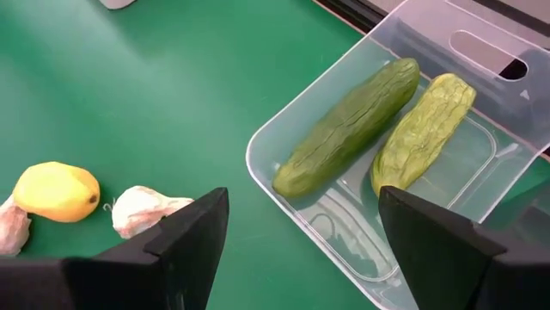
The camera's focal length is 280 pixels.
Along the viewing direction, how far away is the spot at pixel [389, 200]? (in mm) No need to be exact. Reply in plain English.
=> From the viewpoint of this photo, the spot at pixel [389, 200] is 97 mm away.
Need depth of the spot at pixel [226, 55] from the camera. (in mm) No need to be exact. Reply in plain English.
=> The photo places the spot at pixel [226, 55] at a depth of 319 mm.
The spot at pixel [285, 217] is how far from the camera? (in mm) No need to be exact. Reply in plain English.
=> From where the picture was taken, the spot at pixel [285, 217] is about 242 mm away.
